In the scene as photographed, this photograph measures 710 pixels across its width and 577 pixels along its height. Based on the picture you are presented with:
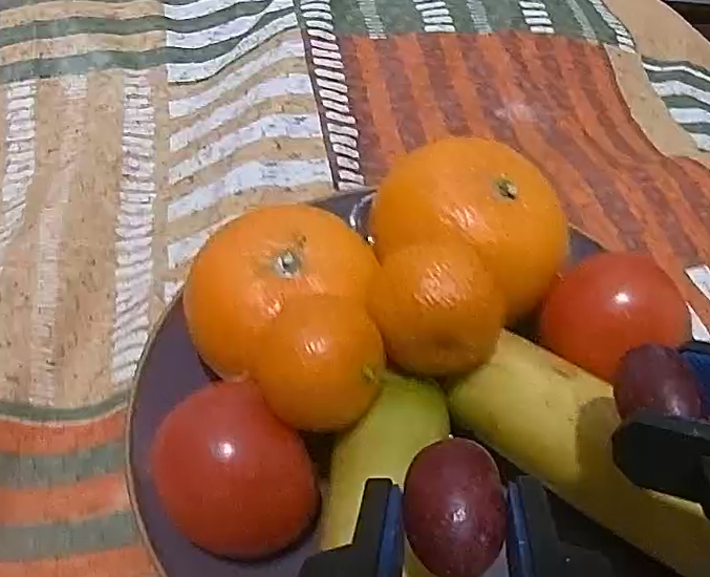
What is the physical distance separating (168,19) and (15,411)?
23.2 cm

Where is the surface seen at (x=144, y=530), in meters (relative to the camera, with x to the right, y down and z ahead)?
(-0.062, 0.067, 0.168)

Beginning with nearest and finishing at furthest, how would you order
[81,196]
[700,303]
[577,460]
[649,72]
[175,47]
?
1. [577,460]
2. [700,303]
3. [81,196]
4. [175,47]
5. [649,72]

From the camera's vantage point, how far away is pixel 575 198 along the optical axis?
0.875 feet

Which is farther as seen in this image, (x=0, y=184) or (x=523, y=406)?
(x=0, y=184)

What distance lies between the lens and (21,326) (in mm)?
211

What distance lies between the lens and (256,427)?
0.16 meters

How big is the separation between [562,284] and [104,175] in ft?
0.65

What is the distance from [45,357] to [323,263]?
108 millimetres

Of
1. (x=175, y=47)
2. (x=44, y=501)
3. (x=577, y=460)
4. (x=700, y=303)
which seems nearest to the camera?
(x=577, y=460)

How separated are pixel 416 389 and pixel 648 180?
0.565 feet

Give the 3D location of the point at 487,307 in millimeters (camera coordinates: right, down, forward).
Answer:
(35, 5, 168)

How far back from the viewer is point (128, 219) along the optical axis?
0.26 metres

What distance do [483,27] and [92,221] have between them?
231 millimetres

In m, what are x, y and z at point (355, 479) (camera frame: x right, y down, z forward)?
(-0.001, 0.047, 0.155)

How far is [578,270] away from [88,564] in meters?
0.17

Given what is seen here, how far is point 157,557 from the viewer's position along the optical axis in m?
0.16

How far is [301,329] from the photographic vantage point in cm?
15.6

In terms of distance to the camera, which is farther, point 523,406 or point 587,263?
point 587,263

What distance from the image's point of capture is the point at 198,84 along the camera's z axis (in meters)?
0.31

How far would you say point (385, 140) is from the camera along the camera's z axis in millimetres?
296

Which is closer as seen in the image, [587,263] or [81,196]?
[587,263]

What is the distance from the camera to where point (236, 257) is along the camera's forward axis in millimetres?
188
